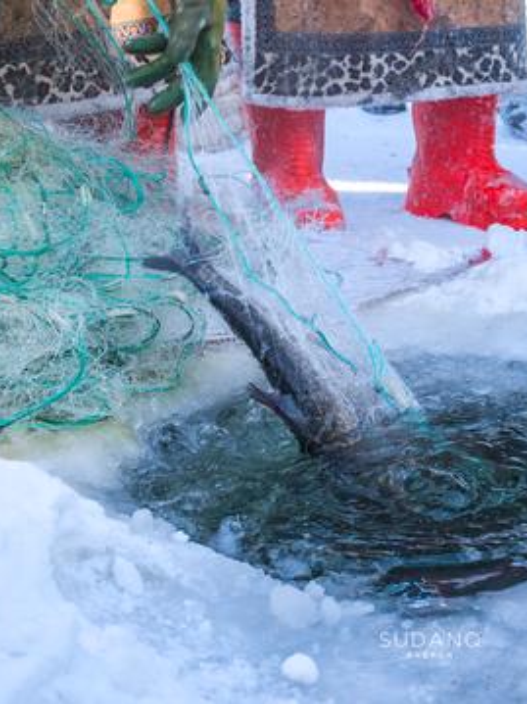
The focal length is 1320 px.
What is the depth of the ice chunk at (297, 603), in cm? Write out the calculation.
Edge pixels: (269, 606), (318, 606)
True span: about 6.2 cm
Apparent span = 318 - 269 = 49 px
Distance from the camera = focal length * true span / apparent span = 1320 * 6.2 / 49 = 167.0 cm
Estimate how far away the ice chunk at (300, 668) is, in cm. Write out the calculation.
Edge pixels: (280, 669), (319, 669)
True span: about 4.5 cm
Apparent span = 319 - 280 = 39 px
Distance from the camera = focal length * true span / apparent span = 1320 * 4.5 / 39 = 152.3 cm
